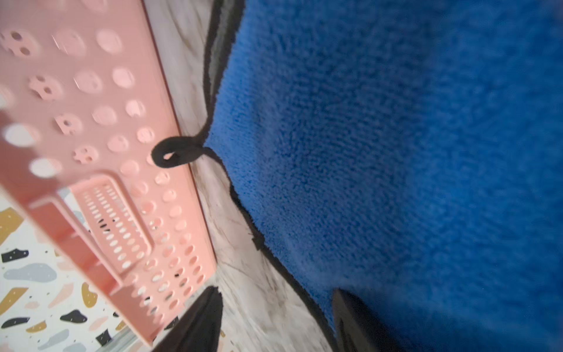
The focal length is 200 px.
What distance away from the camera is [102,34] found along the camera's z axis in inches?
3.54

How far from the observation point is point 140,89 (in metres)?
0.108

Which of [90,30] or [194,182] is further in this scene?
[194,182]

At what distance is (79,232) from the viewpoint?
104mm

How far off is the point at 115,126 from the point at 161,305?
145 millimetres

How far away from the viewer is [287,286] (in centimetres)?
13.0

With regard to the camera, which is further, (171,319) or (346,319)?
(171,319)

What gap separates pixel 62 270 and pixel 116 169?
44.5 centimetres

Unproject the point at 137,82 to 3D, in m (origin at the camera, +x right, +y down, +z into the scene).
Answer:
(-0.076, -0.050, 0.106)

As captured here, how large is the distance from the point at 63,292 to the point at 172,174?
469 mm

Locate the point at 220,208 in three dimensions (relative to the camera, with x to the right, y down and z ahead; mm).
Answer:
(-43, 19, 147)

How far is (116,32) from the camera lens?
0.093 m

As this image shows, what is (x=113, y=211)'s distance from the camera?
11.6 centimetres

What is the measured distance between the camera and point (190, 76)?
3.91 inches

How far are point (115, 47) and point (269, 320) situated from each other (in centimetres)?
21.4

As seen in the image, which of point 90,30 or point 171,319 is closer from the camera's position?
point 90,30

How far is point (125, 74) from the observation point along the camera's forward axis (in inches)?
3.98

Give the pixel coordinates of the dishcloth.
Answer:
[381,152]
